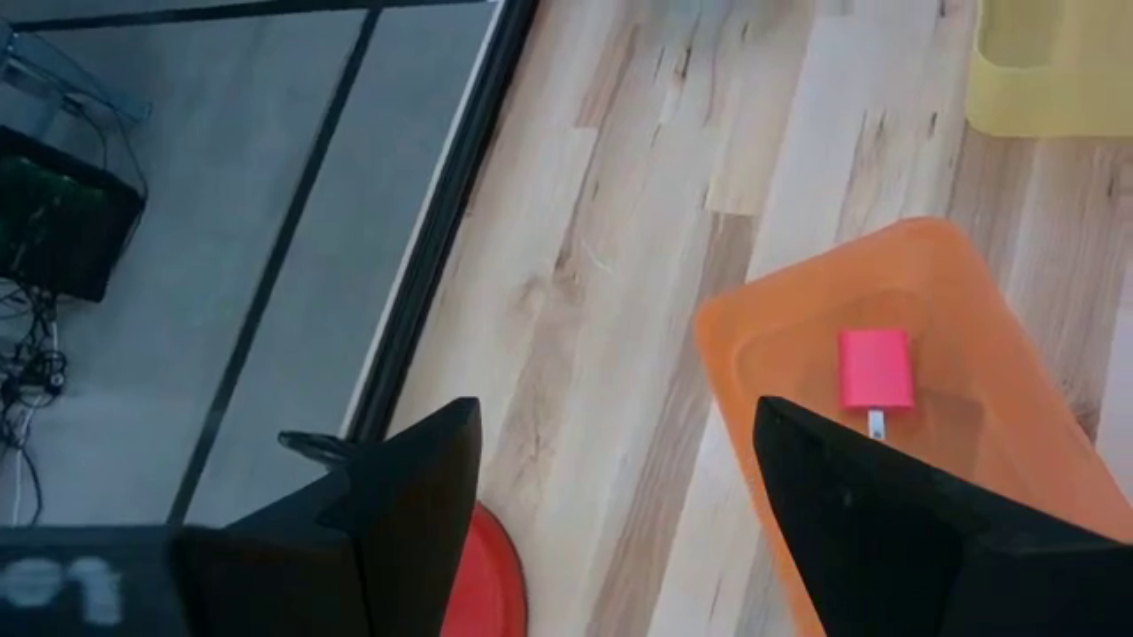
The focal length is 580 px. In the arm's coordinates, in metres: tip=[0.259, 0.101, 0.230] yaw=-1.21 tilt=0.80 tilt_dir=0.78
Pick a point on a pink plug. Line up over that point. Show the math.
Pink plug: pixel (877, 370)
Going straight down, the gripper lands at: (758, 504)
Gap right in the image: about 0.067 m
Gap up in the image: about 0.058 m
Image right, in the arm's axes = (cos(yaw), sin(yaw)) = (cos(-1.21), sin(-1.21)) = (0.353, -0.936)
Image up, in the arm's axes = (-sin(yaw), cos(yaw)) = (0.936, 0.353)
Move = gap right * image right + gap up * image up = 0.067 * (0.353, -0.936) + 0.058 * (0.936, 0.353) = (0.078, -0.042) m
Target = tip + move = (0.259, 0.101) + (0.078, -0.042) = (0.337, 0.059) m
Length of the move = sqrt(0.078^2 + (-0.042)^2) = 0.089 m
Lined up before moving (within 0.02 m)? 0.089 >= 0.02, so no
